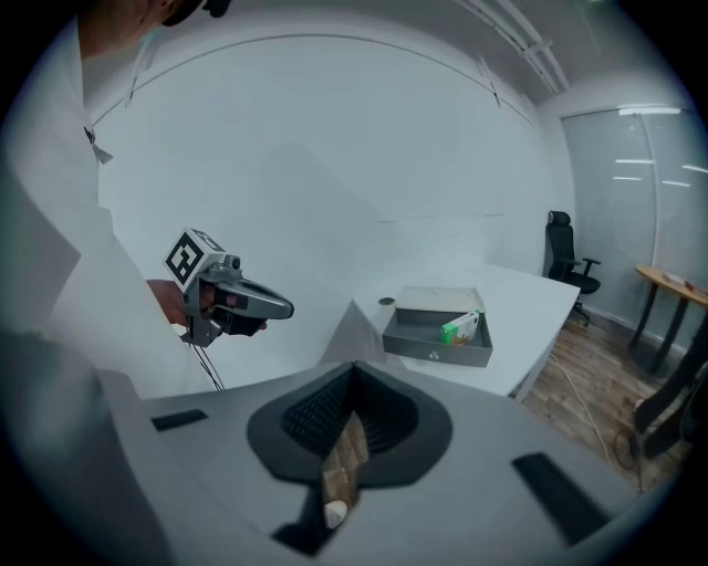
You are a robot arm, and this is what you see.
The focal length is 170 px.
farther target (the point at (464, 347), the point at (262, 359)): the point at (262, 359)
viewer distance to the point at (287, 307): 211 millimeters
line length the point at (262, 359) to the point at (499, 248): 1457 millimeters
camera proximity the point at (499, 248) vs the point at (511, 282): the point at (511, 282)
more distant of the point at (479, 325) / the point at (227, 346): the point at (227, 346)
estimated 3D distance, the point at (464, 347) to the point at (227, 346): 812 millimeters
